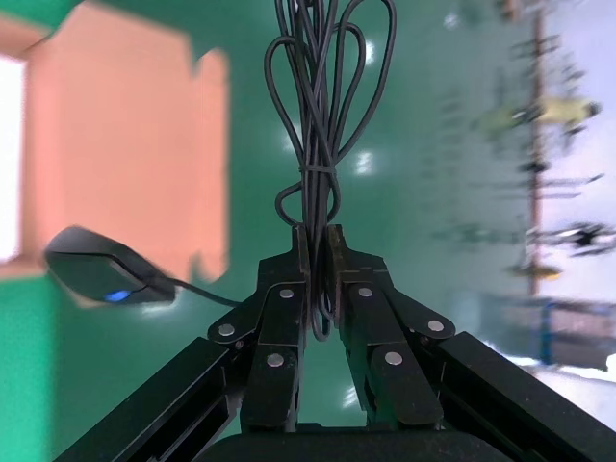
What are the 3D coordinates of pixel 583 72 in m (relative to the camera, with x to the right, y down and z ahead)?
(2.381, -1.370, 3.711)

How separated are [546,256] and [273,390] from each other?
4.25 meters

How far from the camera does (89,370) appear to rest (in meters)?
0.48

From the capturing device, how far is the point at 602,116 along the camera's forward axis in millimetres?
3642

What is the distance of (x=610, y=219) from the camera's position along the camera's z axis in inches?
141.16

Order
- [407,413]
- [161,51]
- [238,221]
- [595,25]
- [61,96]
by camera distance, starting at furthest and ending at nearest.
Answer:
[595,25], [238,221], [161,51], [61,96], [407,413]

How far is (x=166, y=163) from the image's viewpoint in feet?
1.58

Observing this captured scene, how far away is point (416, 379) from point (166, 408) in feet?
0.16

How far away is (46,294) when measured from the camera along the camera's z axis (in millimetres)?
445

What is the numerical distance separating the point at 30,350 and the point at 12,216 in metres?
0.14

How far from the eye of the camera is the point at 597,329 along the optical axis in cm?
352.5

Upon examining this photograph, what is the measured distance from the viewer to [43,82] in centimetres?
40.2

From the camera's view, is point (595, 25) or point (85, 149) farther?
point (595, 25)

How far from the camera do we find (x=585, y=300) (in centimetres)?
359.3

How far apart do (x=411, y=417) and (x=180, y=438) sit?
0.04 meters

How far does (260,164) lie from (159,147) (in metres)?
0.17

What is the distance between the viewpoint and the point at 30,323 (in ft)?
1.41

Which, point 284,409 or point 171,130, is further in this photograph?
point 171,130

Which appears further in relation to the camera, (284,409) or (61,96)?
(61,96)

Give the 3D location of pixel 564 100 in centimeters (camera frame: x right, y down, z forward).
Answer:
(225.2, -114.7, 376.8)

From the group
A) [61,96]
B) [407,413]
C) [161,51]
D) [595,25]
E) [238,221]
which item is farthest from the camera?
[595,25]

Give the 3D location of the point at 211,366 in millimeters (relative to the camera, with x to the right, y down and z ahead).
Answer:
(-21, 29, 89)

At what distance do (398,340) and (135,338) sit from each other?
51.2 centimetres
